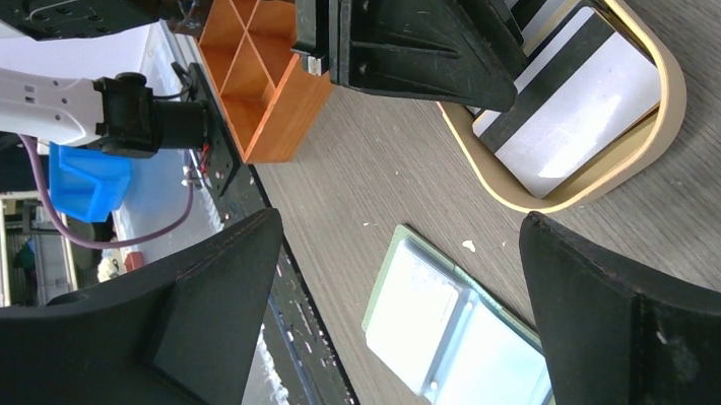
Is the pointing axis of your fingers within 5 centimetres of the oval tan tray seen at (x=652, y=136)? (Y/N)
N
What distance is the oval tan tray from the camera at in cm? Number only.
17.5
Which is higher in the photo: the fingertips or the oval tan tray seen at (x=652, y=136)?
the oval tan tray seen at (x=652, y=136)
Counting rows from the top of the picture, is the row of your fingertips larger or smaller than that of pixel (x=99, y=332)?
smaller
